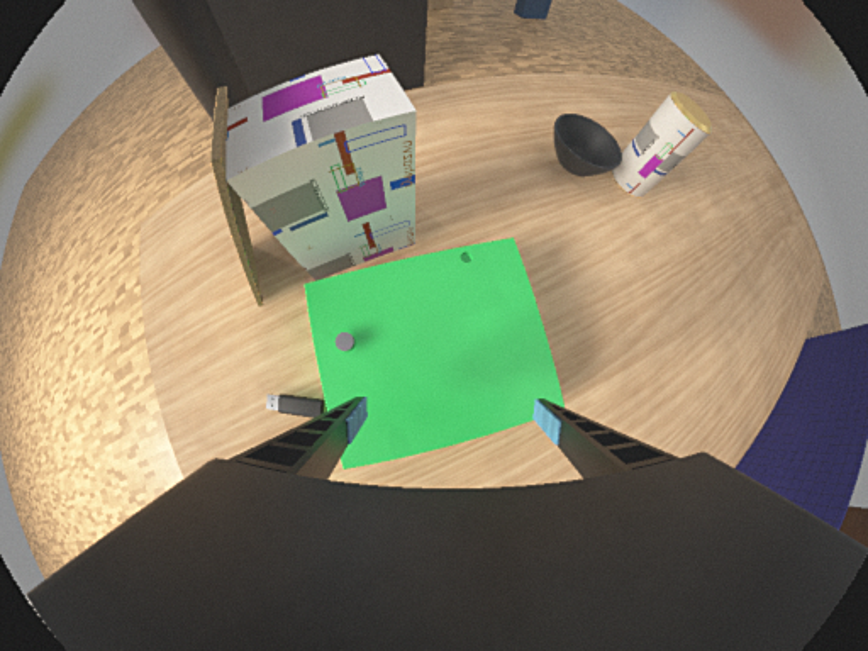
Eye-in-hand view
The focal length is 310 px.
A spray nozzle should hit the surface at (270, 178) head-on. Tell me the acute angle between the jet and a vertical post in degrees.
90

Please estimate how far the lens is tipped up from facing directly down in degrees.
11

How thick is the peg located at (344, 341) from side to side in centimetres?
1.3

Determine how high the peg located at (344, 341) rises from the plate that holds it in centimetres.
0.7

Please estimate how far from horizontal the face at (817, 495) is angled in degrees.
90

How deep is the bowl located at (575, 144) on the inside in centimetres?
3.5

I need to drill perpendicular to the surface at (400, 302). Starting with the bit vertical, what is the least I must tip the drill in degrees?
0

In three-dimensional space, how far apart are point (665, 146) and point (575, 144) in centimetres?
11.1

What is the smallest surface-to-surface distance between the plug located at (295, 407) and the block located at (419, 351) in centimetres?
1.0

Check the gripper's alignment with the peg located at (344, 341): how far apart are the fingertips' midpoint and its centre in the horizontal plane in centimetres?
8.0

